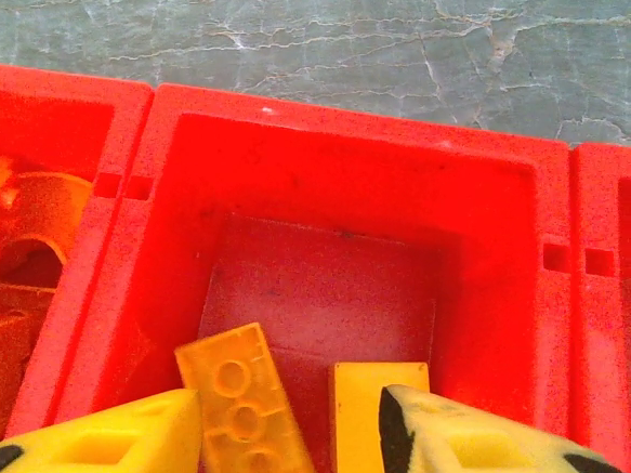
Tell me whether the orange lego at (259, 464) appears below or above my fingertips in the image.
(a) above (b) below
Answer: b
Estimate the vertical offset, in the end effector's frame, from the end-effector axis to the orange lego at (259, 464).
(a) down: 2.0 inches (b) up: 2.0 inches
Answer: a
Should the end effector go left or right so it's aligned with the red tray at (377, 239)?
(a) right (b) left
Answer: a
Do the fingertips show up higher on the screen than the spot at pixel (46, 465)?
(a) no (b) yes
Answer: b
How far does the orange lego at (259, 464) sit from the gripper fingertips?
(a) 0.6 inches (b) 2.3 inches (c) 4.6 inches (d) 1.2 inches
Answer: b
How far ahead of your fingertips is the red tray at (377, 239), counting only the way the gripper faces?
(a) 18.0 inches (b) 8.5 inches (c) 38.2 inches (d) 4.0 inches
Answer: d
